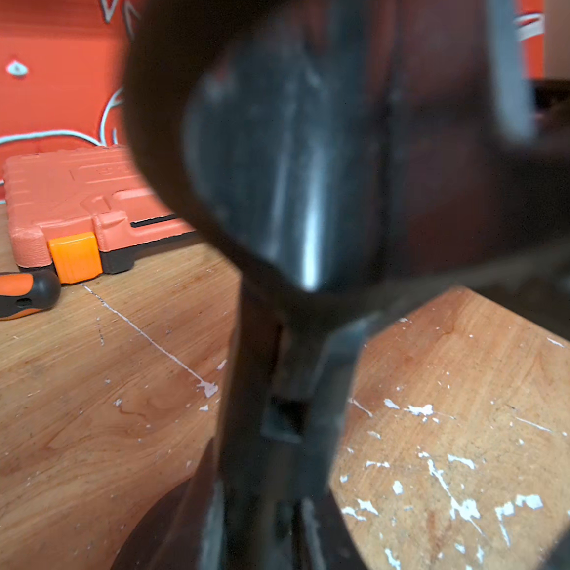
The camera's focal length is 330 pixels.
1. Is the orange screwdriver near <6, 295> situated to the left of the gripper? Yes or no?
Yes
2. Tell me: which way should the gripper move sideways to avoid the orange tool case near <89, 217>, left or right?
Right
